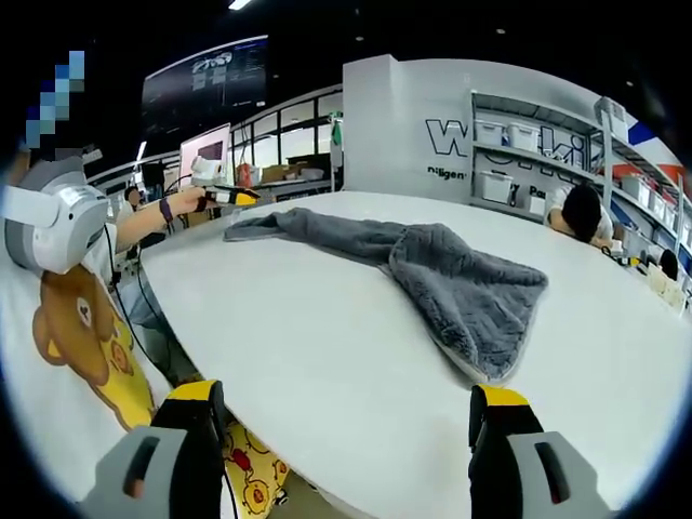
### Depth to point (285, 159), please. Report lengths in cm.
403.0 cm.

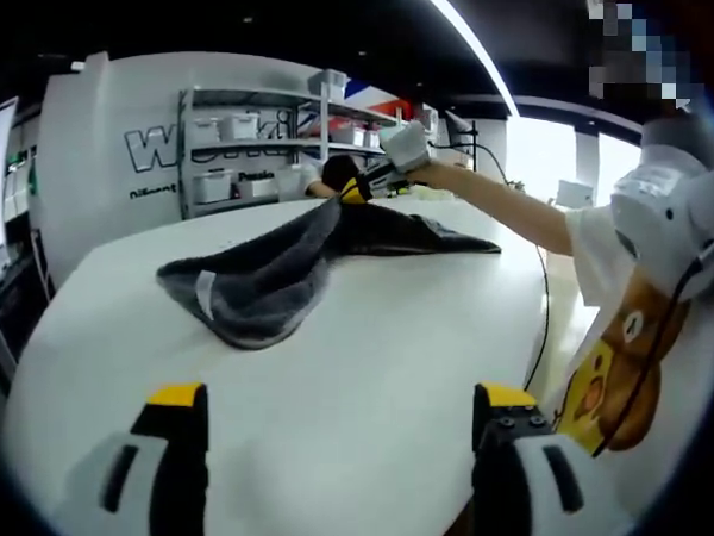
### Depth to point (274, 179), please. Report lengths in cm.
237.0 cm.

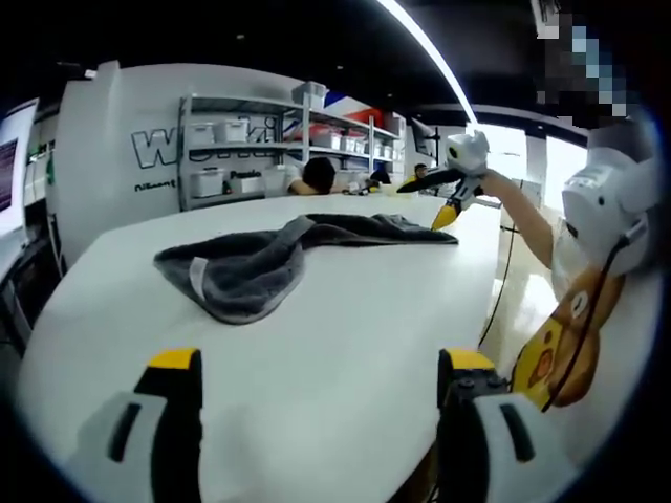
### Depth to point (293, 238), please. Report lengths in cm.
40.3 cm.

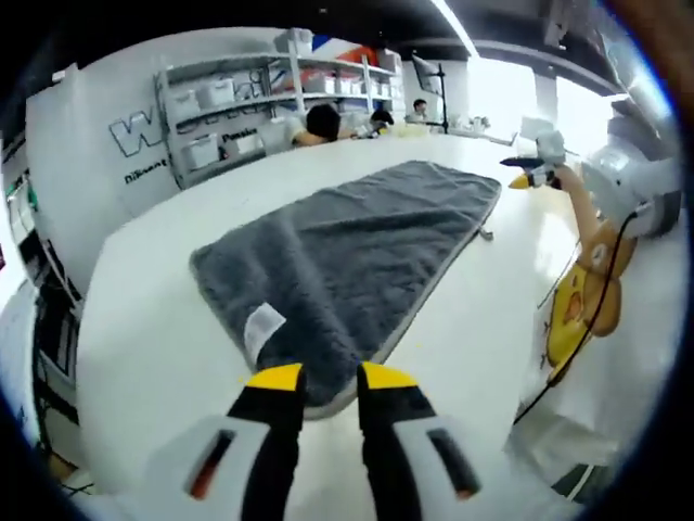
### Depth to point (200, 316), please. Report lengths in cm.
23.5 cm.

